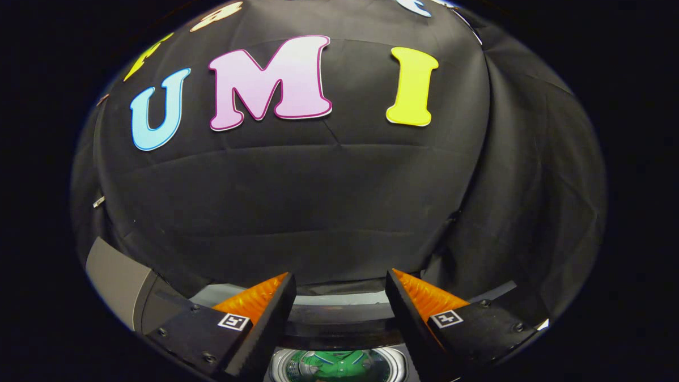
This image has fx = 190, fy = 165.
the spot at x=356, y=66 depth value - 0.421 meters
straight-line distance the spot at x=391, y=189 to the spot at x=200, y=268 - 1.030 meters
depth of the spot at x=200, y=268 - 0.691 meters
estimated depth of the spot at x=252, y=234 - 0.631 meters
